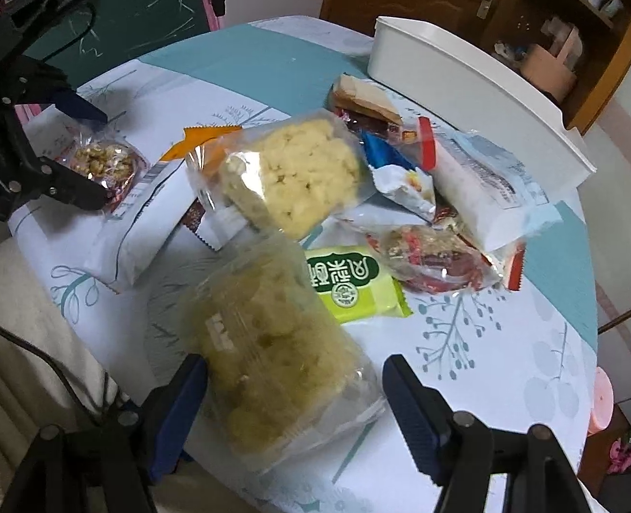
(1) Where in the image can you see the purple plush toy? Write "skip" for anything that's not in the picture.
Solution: skip
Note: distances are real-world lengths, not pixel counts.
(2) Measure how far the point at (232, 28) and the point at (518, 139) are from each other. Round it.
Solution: That's roughly 18in.
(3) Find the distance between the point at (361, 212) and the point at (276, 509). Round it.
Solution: It comes to 7in.
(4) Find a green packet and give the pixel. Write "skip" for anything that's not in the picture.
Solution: (354, 282)
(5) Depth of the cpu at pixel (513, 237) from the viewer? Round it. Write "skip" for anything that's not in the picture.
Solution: skip
